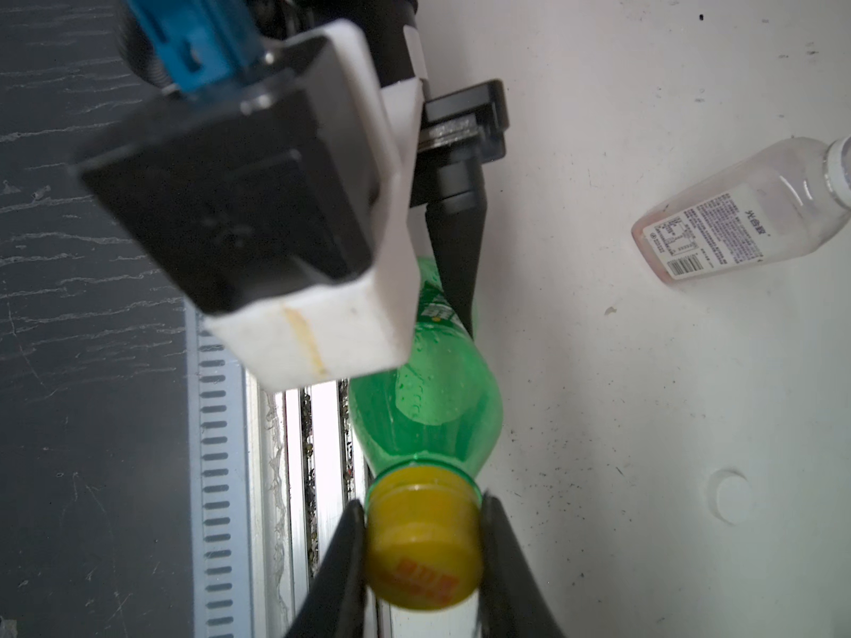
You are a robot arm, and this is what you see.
Q1. What would you say the width of the orange-yellow cap is in mm?
A1. I'd put it at 26 mm.

Q2. Give me the range from the camera to the orange-yellow cap. Use mm.
A2. It's 79 mm away.

